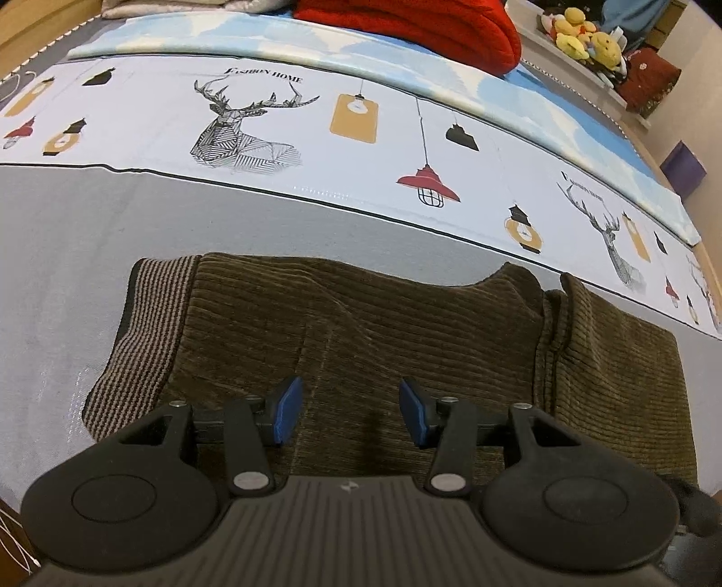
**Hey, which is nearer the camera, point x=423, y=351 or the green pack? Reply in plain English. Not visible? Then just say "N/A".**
N/A

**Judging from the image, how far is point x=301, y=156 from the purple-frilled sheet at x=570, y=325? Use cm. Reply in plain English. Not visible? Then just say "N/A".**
N/A

**So how far is point x=77, y=416 from the red blanket at x=419, y=27? Use cm. Reply in plain English. Not visible? Then just say "N/A".**
Point x=77, y=416 and the red blanket at x=419, y=27 sit about 87.5 cm from each other.

**distance from camera to the lamp-printed sheet at x=315, y=149? Use cm. Reply in plain English. Not visible? Then just say "N/A".**
Along the camera's viewing axis, the lamp-printed sheet at x=315, y=149 is 34.3 cm out.

